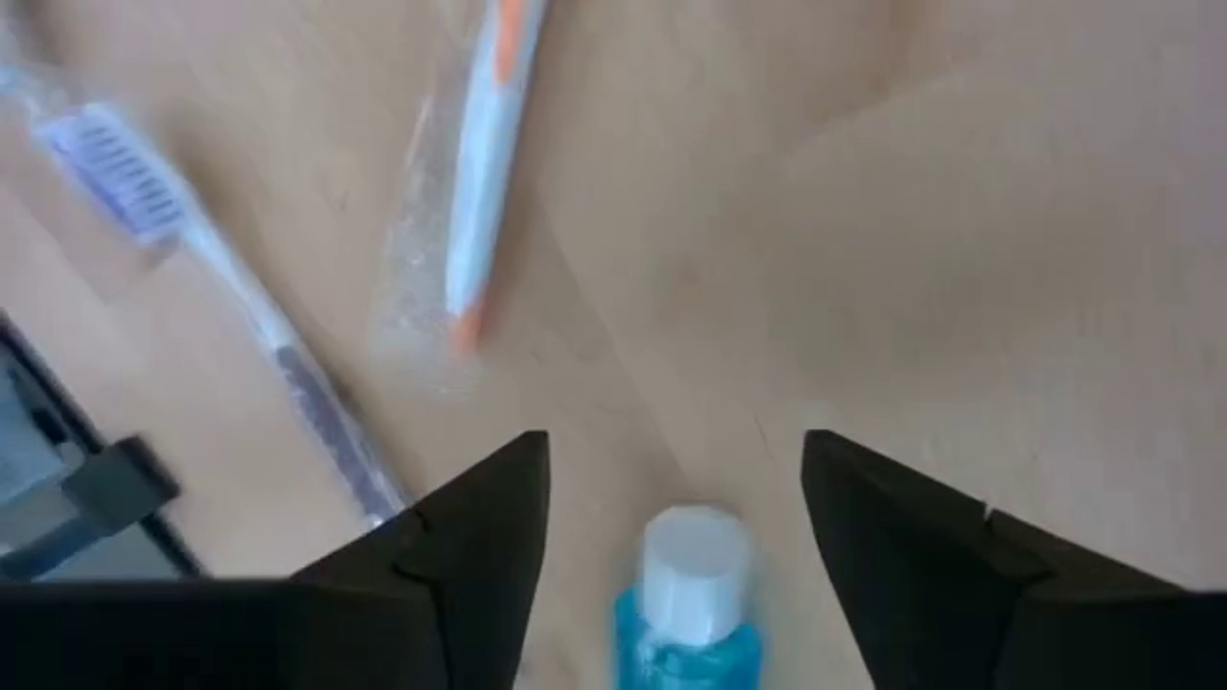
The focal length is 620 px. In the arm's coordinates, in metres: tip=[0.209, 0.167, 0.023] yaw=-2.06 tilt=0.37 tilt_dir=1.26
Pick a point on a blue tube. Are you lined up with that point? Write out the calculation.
Blue tube: at (685, 595)
Where the gripper would land: (716, 376)
Error right in the image ≈ 0.000 m
Error up in the image ≈ -0.047 m
Image right, in the arm's axes = (cos(yaw), sin(yaw)) = (cos(-2.06), sin(-2.06)) = (-0.470, -0.883)
Image up, in the arm's axes = (-sin(yaw), cos(yaw)) = (0.883, -0.470)
Move = error right · image right + error up · image up = 0.000 · (-0.470, -0.883) + (-0.047) · (0.883, -0.470) = (-0.042, 0.022) m
Goal = tip + move = (0.209, 0.167) + (-0.042, 0.022) = (0.167, 0.189) m
Distance to move = √((-0.042)² + 0.022²) = 0.047 m
Lined up (within 0.02 m)? 0.047 ≥ 0.02, so no
